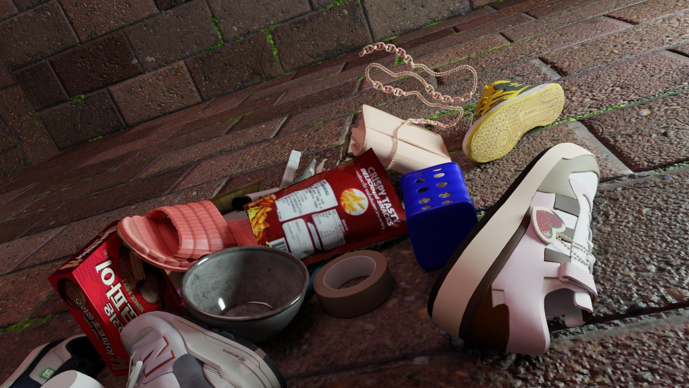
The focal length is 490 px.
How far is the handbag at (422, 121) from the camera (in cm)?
75.8
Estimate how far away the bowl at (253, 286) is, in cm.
58.0
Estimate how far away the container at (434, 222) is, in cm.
61.8
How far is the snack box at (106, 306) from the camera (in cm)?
64.2
